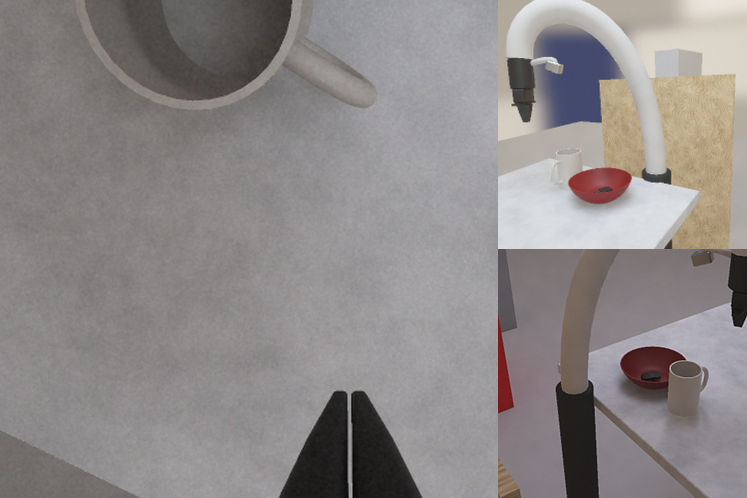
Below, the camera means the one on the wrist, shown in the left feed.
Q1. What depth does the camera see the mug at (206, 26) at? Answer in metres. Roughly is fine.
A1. approx. 0.31 m

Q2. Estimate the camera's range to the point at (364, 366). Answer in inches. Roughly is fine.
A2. approx. 14 in

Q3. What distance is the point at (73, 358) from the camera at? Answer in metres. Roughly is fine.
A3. approx. 0.38 m

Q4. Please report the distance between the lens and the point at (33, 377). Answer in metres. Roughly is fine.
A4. approx. 0.39 m

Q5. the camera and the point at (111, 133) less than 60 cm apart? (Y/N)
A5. Y

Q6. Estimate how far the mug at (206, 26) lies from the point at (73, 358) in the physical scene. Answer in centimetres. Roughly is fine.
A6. approx. 19 cm

